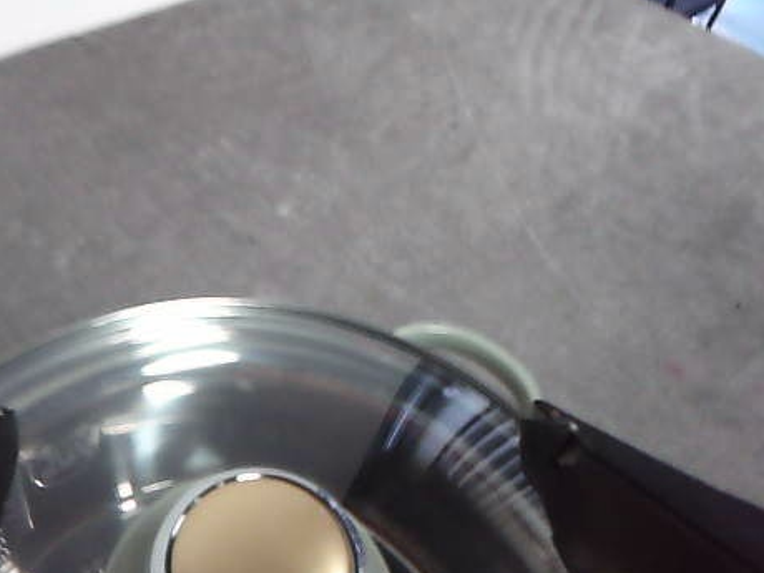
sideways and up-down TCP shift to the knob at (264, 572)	Left: 0.1 inches; down: 1.7 inches
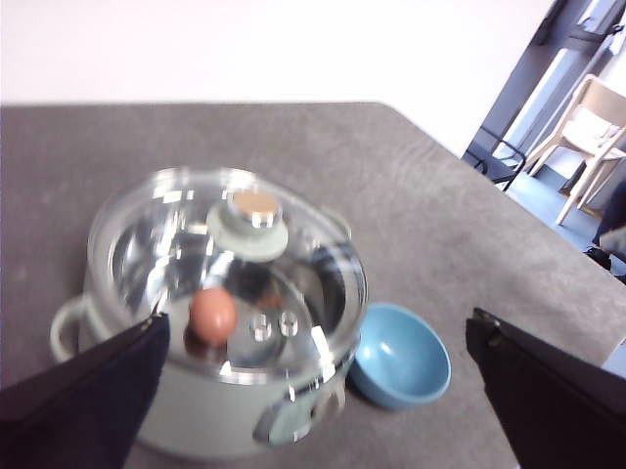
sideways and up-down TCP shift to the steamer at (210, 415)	Left: 3.1 inches; down: 6.5 inches
